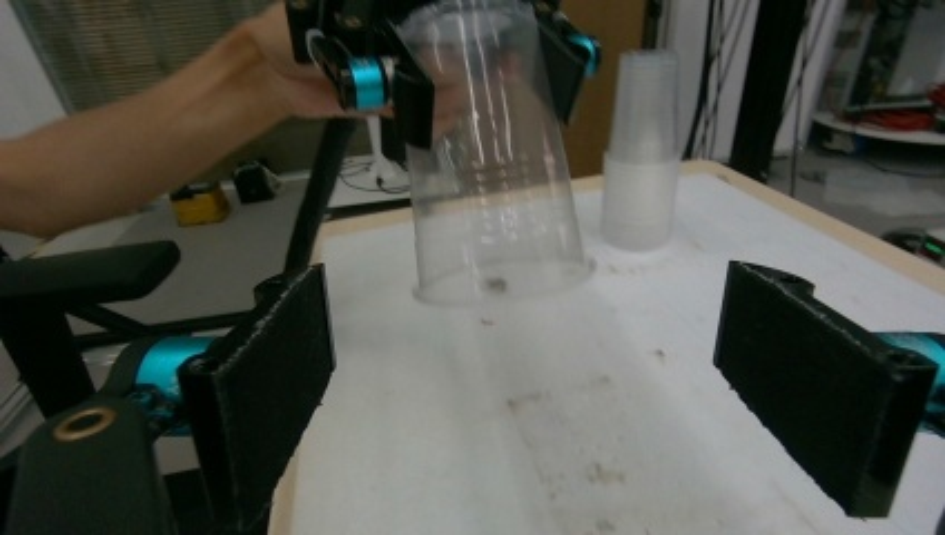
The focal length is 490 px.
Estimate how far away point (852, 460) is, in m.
0.066
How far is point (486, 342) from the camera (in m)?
0.386
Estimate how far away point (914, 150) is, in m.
2.283
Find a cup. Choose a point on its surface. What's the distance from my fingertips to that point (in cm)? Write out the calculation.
Where the fingertips would meet: at (510, 304), depth ≈ 11.2 cm
Cup: at (500, 250), depth ≈ 14.5 cm
Ahead = object depth - fingertip depth = 14.5 - 11.2 = 3.3 cm
Right of the fingertips ≈ 0.0 cm
Down from the fingertips ≈ -1.4 cm
Total distance = sqrt(ahead^2 + right^2 + down^2) = sqrt(3.3^2 + 0.0^2 + (-1.4)^2) = 3.6 cm
